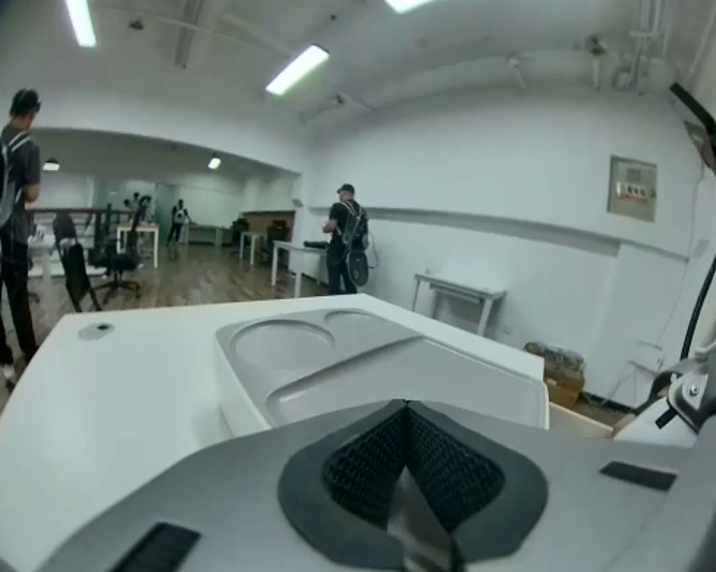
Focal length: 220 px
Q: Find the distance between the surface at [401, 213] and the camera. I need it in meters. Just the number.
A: 2.81
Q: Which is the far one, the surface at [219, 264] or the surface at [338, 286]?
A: surface at [219, 264]
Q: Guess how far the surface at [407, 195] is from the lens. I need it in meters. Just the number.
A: 2.65
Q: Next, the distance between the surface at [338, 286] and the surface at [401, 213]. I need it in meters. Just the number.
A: 1.25
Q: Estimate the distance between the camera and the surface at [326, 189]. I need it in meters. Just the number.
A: 3.85
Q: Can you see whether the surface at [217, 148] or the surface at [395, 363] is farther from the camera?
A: surface at [217, 148]
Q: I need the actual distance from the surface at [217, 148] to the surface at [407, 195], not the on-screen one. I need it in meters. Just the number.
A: 3.18
